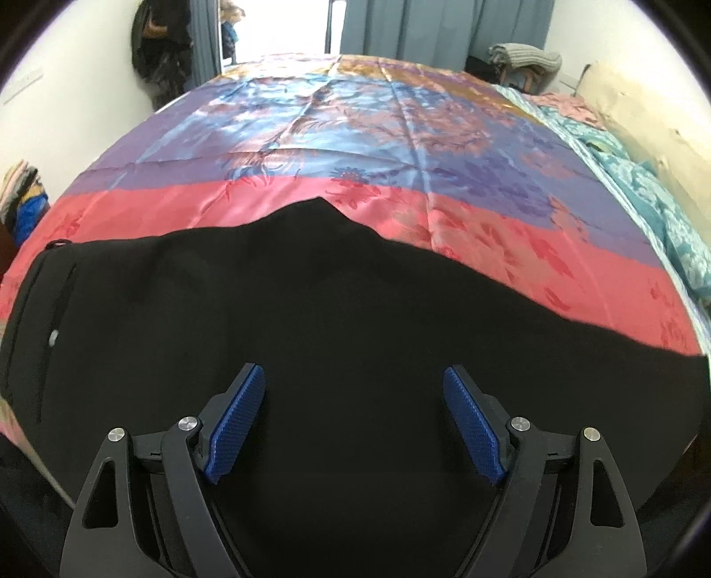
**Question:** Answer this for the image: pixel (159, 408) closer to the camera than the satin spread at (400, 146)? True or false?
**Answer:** True

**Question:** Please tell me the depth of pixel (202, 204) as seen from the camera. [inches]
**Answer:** 9.7in

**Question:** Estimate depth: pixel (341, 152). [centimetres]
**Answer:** 31.7cm

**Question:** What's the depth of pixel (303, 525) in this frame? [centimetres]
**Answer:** 8.8cm

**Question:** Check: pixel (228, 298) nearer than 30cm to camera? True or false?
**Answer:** True

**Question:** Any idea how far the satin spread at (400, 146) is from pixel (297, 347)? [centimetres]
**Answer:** 33.0cm

